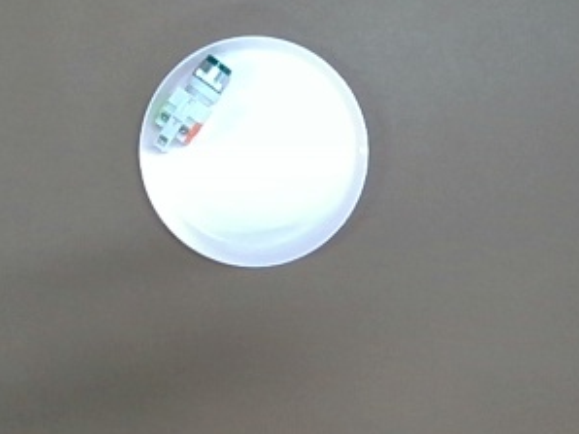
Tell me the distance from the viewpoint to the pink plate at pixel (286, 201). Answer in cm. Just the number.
62.9

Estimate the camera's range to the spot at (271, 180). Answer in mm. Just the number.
628

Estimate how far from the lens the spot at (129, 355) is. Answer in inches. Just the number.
25.4

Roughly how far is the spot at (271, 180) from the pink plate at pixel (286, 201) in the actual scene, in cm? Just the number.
2.2

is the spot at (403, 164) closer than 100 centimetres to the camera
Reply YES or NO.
YES

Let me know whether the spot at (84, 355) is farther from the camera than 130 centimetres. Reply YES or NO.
NO

